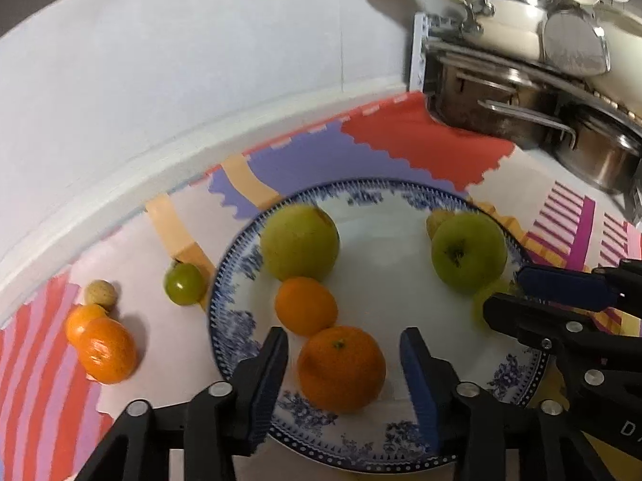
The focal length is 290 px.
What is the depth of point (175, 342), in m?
0.159
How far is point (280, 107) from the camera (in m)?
0.294
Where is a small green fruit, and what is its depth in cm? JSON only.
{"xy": [184, 283], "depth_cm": 16.7}
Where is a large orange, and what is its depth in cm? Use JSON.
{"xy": [341, 368], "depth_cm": 11.2}
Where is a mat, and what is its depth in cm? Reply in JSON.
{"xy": [424, 146], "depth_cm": 32.5}
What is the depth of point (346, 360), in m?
0.113
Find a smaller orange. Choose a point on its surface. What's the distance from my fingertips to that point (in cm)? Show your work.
Where the fingertips would meet: at (343, 336), depth ≈ 13.1 cm
Smaller orange: at (305, 304), depth ≈ 14.8 cm
Ahead = object depth - fingertip depth = 14.8 - 13.1 = 1.7 cm
Right of the fingertips ≈ -1.9 cm
Down from the fingertips ≈ -1.2 cm
Straight-line distance = sqrt(ahead^2 + right^2 + down^2) = sqrt(1.7^2 + (-1.9)^2 + (-1.2)^2) = 2.8 cm
